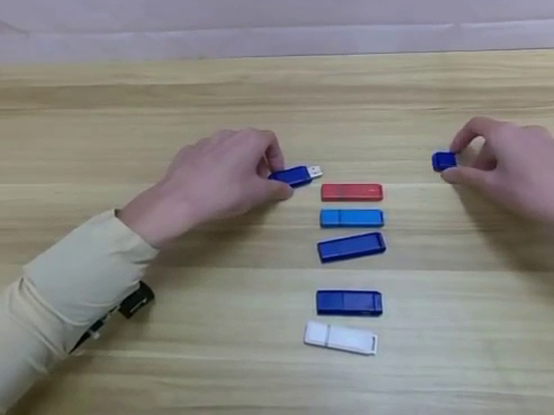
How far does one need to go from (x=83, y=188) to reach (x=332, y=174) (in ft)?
0.801

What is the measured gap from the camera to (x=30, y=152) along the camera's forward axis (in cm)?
55.6

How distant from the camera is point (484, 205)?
0.466 m

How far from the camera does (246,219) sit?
49.5 centimetres

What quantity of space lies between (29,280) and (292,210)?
0.228 m

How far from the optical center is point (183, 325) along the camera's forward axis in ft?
1.496

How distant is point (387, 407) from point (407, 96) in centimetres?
32.4

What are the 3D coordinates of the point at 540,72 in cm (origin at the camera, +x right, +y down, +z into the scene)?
(27.8, -15.9, 56.2)

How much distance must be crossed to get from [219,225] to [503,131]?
0.834 feet

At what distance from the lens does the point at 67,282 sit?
1.157 ft

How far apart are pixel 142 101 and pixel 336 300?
1.009 feet

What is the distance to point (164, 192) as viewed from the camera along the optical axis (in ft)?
1.290

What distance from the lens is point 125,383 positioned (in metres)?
0.439

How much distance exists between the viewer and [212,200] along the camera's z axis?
15.30 inches

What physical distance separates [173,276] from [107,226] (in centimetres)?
12.0

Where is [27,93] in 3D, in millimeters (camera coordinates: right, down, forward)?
(-280, -141, 582)

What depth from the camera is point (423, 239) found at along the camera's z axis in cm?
47.4

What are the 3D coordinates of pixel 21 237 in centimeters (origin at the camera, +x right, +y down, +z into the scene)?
(-23.8, 3.0, 50.5)
